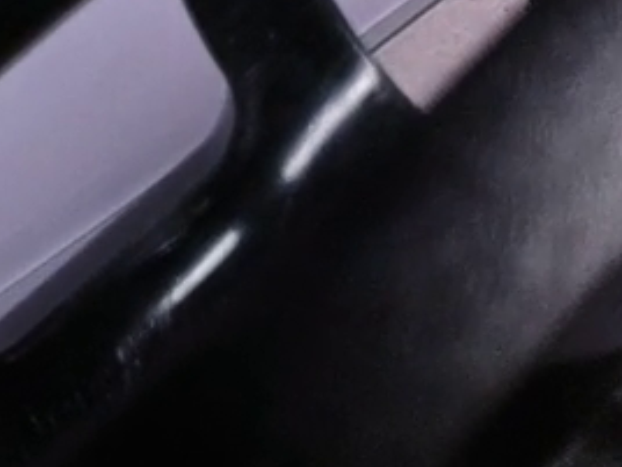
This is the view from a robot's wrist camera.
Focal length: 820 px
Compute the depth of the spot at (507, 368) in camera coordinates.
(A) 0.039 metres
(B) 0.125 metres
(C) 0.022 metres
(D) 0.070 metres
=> (D)
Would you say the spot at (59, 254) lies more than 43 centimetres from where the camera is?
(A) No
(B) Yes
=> (B)
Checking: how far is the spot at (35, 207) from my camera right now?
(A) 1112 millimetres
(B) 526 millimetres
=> (B)
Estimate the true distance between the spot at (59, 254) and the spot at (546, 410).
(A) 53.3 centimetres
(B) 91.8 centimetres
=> (A)
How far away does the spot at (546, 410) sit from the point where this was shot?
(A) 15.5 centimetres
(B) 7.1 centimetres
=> (B)
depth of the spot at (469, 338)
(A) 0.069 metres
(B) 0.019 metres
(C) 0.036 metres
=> (A)
